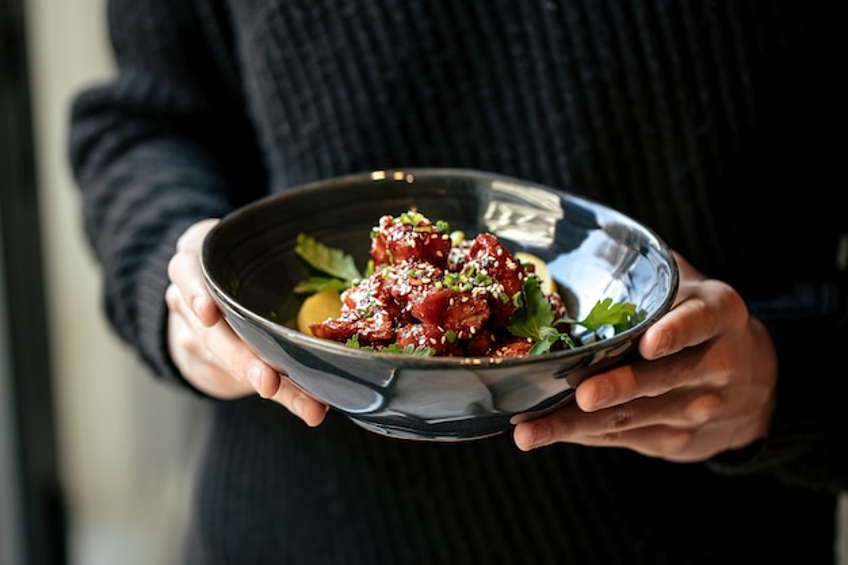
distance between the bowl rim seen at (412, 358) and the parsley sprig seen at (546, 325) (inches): 5
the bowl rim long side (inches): 9
